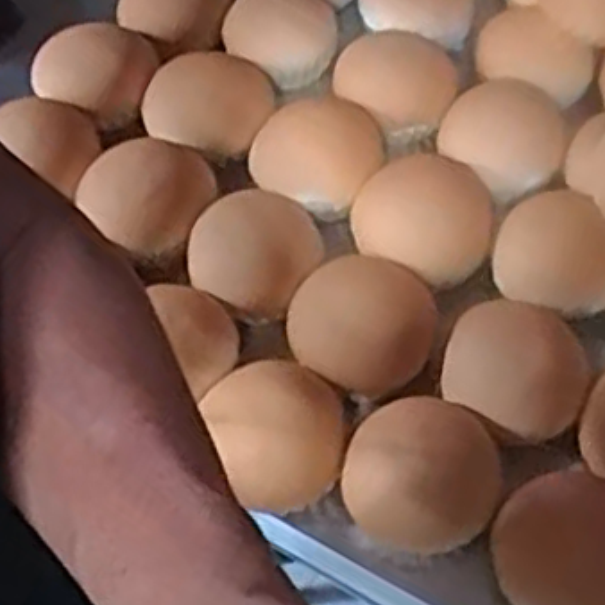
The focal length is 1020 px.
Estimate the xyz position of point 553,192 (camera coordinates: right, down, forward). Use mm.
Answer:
(170, -75, 681)

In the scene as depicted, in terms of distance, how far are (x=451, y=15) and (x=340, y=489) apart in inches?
16.25

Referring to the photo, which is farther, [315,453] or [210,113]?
[210,113]

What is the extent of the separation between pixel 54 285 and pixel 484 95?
44.8 centimetres

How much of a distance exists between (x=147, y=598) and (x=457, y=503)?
291 millimetres

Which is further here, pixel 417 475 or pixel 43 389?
pixel 417 475

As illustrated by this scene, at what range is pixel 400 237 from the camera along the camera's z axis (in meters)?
0.687

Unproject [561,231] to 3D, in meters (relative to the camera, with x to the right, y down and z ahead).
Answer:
(0.170, -0.047, 0.661)

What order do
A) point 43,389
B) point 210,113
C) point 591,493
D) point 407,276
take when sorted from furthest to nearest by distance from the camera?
1. point 210,113
2. point 407,276
3. point 591,493
4. point 43,389

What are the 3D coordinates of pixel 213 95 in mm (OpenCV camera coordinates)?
(-62, -146, 725)

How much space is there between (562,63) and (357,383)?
1.033 ft

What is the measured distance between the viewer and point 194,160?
2.332 ft

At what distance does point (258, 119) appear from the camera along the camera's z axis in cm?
72.5

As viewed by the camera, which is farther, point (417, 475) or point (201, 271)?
point (201, 271)

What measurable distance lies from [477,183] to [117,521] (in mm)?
423

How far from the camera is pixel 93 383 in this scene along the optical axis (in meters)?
0.361

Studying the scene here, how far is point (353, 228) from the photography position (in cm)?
69.8

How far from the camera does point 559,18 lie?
2.476ft

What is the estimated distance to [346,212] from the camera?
70.1 centimetres

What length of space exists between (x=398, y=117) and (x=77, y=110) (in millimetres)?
237

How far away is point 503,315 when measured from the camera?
626 millimetres

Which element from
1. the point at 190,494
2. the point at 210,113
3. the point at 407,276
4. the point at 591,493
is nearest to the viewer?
the point at 190,494

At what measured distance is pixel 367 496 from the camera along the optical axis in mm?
599
